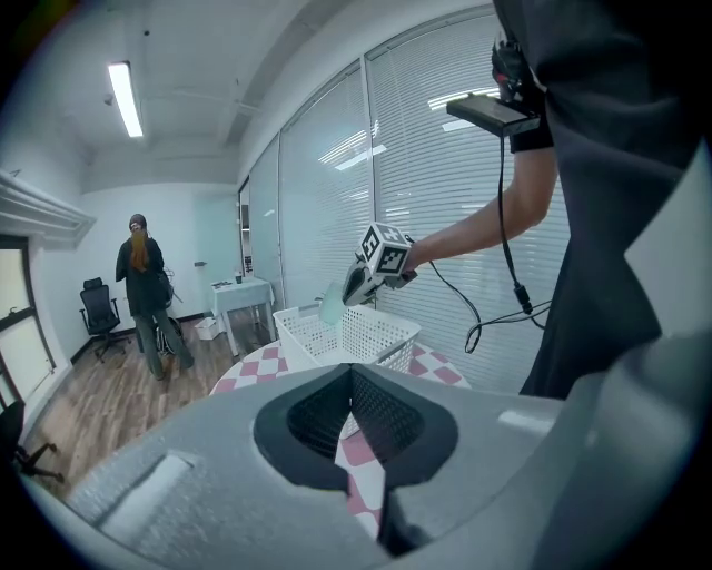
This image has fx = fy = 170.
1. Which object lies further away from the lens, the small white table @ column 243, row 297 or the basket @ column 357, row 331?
The small white table
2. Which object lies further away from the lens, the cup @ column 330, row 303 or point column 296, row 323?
Point column 296, row 323
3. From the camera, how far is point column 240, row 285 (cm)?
173.2 cm
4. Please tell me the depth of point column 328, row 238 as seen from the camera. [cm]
102.1 cm
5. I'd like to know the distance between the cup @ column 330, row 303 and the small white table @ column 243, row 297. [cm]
167.2 cm
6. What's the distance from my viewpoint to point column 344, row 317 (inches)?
23.9 in
